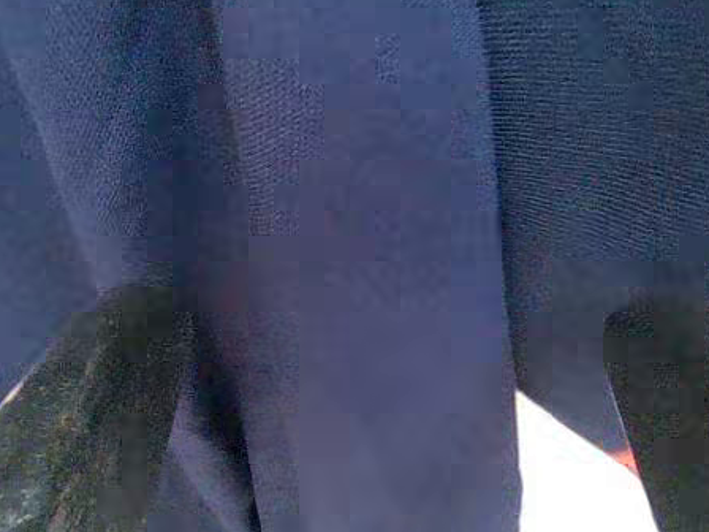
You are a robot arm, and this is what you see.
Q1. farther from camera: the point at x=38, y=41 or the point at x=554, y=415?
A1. I'd go with the point at x=554, y=415.

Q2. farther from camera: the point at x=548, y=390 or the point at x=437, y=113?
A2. I'd go with the point at x=548, y=390.

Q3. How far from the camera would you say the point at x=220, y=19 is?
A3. It's 0.076 meters away.

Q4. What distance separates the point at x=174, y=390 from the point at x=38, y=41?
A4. Around 0.051 meters, point to point.

